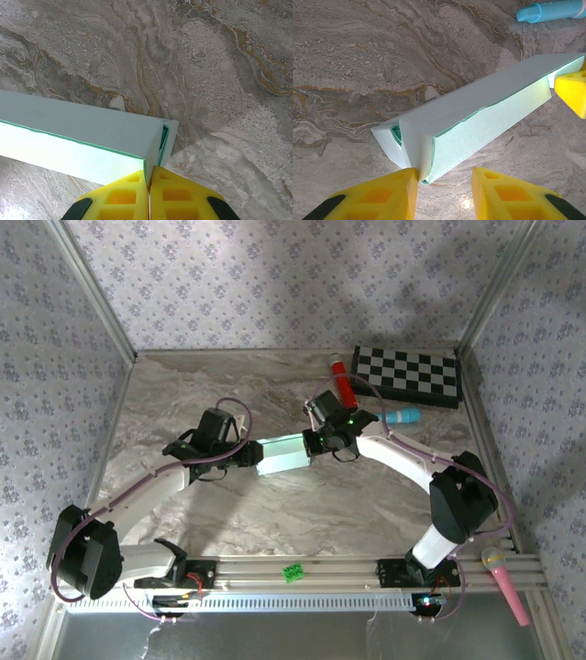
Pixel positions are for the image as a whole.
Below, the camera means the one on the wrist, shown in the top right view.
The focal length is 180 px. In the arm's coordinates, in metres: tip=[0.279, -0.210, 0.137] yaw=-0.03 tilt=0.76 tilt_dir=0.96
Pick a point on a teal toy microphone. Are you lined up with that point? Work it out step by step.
Teal toy microphone: pixel (554, 10)
Going straight down, the gripper lands at: (397, 158)
Offset right in the picture: about 0.270 m
Offset up in the picture: about 0.253 m
Picture right, in the arm's axes = (cos(yaw), sin(yaw)) = (cos(-0.03), sin(-0.03)) = (1.000, -0.030)
Picture up, in the arm's axes = (-sin(yaw), cos(yaw)) = (0.030, 1.000)
Move = offset right * picture right + offset up * picture up = 0.270 * (1.000, -0.030) + 0.253 * (0.030, 1.000) = (0.278, 0.245) m
New position = tip + move = (0.279, -0.210) + (0.278, 0.245) = (0.557, 0.035) m
Distance to move = sqrt(0.278^2 + 0.245^2) = 0.371 m
Lined up (within 0.02 m)? 0.371 >= 0.02, so no
